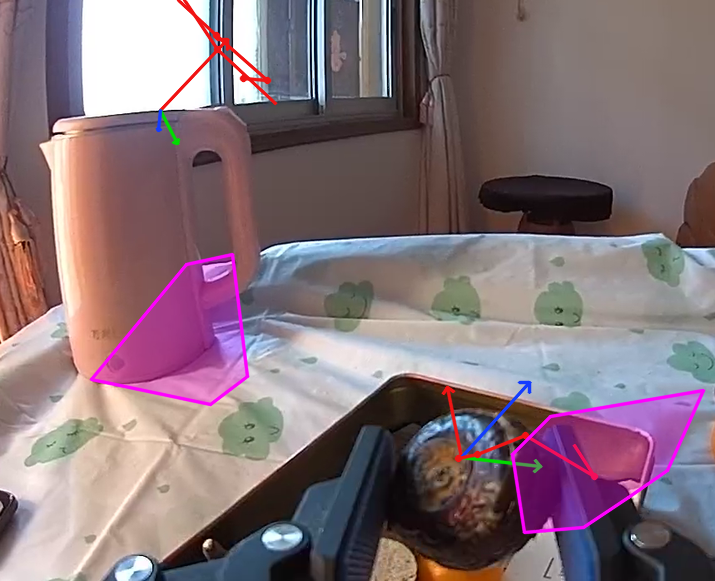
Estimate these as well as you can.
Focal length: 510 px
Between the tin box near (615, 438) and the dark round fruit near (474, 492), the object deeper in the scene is the tin box.
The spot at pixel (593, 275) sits 435 millimetres from the camera.
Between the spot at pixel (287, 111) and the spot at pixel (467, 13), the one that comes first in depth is the spot at pixel (287, 111).
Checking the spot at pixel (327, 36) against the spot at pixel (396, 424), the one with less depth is the spot at pixel (396, 424).
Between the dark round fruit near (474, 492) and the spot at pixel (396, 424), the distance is 208 millimetres.
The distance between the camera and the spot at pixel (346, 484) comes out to 94 millimetres.
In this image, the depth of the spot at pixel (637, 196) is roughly 2222 millimetres.
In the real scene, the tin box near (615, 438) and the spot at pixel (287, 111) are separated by 1692 millimetres, point to point.
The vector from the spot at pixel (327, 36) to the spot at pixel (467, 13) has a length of 1017 millimetres.
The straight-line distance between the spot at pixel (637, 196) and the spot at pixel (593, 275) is 2175 millimetres.
